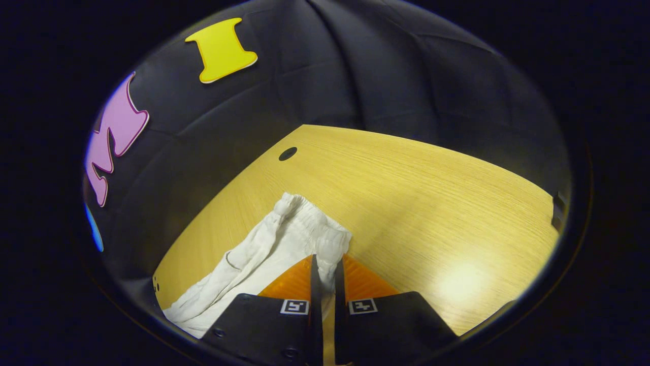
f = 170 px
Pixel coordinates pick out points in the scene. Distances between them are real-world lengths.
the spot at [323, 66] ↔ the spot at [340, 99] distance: 15.5 cm
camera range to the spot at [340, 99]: 48.4 cm
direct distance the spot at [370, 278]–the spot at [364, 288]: 1.3 cm
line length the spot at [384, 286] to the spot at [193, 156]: 50.8 cm
